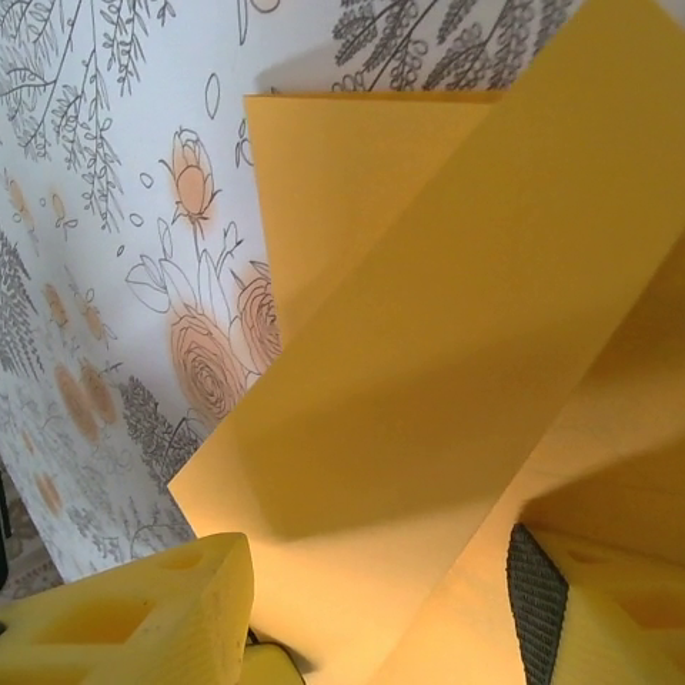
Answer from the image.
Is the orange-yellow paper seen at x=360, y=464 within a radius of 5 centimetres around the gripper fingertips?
yes
